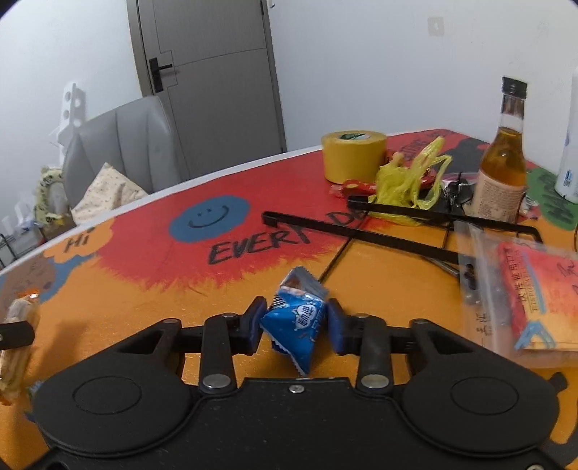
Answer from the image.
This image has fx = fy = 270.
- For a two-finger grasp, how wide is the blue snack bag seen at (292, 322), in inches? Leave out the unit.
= 1.0
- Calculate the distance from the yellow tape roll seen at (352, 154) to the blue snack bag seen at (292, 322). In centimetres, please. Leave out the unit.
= 22.4
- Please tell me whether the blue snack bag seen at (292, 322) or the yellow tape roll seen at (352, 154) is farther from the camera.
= yellow tape roll
